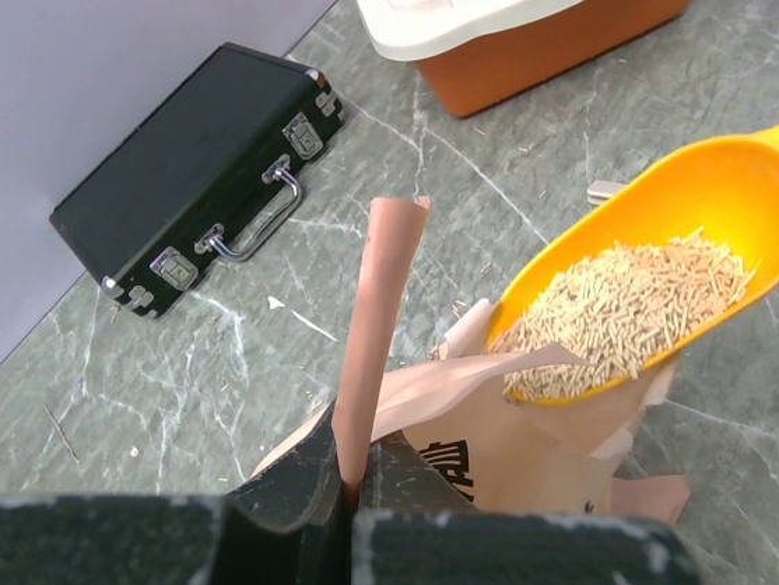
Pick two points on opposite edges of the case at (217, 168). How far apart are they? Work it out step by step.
Real span ≈ 29.3 cm
Opposite edges: (100, 283), (318, 70)
Span in pixels = sqrt((318 - 100)^2 + (283 - 70)^2) = 305 px
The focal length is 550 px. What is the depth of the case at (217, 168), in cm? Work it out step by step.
Distance from the camera = focal length * real span / span in pixels = 550 * 29.3 / 305 = 52.8 cm
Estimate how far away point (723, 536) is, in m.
0.28
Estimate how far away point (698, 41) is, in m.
0.44
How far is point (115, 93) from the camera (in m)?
0.61
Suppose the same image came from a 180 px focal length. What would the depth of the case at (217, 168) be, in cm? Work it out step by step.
Distance from the camera = focal length * real span / span in pixels = 180 * 29.3 / 305 = 17.3 cm
